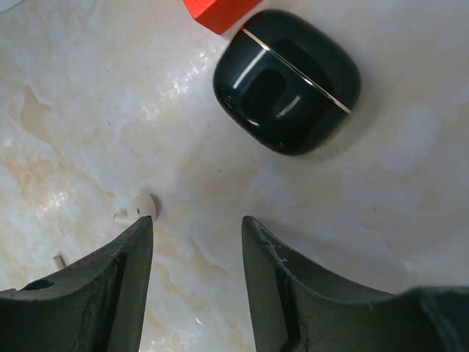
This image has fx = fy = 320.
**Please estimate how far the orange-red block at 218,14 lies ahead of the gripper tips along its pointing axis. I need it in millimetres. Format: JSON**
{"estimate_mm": 51}

